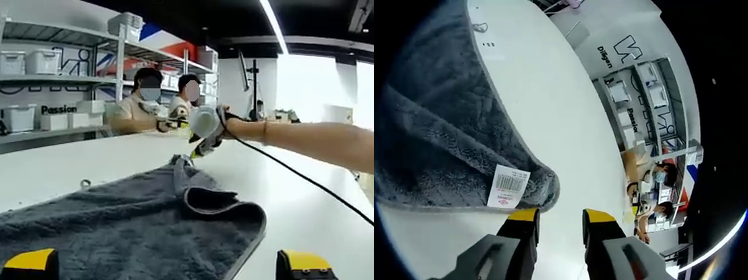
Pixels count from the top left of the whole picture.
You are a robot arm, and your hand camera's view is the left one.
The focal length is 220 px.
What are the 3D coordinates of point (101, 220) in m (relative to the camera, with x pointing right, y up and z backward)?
(-0.125, -0.116, -0.279)

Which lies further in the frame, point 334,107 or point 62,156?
point 334,107

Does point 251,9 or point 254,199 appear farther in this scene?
point 251,9

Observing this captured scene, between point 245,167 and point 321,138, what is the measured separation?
312 mm

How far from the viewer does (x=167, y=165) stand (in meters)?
0.618

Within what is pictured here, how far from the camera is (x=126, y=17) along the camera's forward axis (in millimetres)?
2683

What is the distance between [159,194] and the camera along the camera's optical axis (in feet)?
1.306

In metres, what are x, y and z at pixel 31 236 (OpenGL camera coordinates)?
(-0.203, -0.123, -0.206)

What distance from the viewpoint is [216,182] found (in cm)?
48.1

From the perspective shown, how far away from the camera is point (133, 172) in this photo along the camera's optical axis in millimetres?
545

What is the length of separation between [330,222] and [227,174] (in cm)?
31.2

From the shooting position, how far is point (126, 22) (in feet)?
8.860

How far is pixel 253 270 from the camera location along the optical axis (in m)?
0.203

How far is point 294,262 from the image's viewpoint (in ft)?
0.253

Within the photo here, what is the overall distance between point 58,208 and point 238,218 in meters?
0.297

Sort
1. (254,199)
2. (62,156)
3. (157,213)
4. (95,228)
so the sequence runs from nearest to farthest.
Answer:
(95,228) → (157,213) → (254,199) → (62,156)

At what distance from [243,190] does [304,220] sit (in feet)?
0.545
